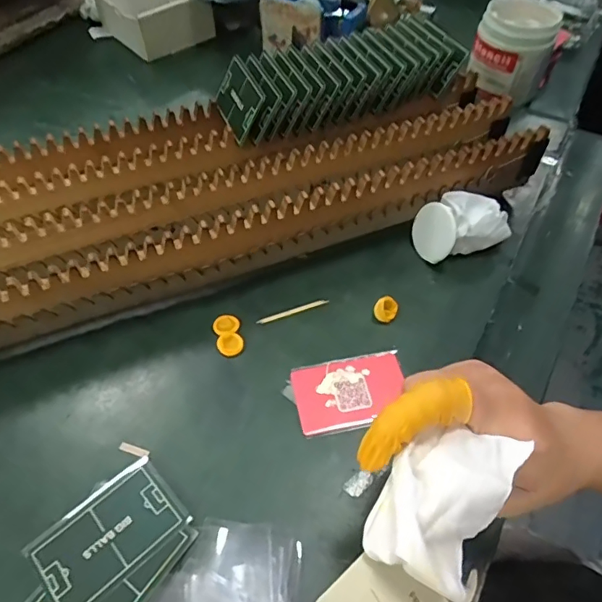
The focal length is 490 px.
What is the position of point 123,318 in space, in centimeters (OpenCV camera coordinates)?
(-15.1, 1.5, 41.7)

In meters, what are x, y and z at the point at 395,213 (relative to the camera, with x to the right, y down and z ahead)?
(0.085, -0.080, 0.445)

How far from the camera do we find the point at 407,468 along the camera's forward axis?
0.223m

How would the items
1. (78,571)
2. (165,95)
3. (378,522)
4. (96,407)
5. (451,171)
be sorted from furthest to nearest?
(165,95), (451,171), (96,407), (78,571), (378,522)

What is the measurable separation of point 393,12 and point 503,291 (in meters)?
0.460

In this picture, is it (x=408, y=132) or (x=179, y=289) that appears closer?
(x=179, y=289)

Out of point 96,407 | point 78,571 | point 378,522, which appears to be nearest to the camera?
point 378,522

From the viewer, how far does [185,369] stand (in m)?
0.389

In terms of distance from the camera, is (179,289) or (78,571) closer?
(78,571)

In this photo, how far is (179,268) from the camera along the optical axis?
39.1cm

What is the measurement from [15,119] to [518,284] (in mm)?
607

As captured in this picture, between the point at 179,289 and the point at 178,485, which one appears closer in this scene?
the point at 178,485

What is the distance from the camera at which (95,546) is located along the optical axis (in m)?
0.306

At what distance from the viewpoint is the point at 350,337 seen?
16.16 inches

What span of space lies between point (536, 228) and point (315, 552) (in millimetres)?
378

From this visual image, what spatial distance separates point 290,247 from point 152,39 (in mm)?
420

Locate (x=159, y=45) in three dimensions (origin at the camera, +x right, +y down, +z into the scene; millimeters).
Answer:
(-191, -344, 662)

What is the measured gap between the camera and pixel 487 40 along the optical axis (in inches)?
23.59

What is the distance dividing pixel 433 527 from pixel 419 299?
0.249 m

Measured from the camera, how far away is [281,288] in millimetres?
442

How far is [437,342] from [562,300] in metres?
0.140

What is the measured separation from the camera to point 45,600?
290 mm

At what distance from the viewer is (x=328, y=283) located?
0.439m
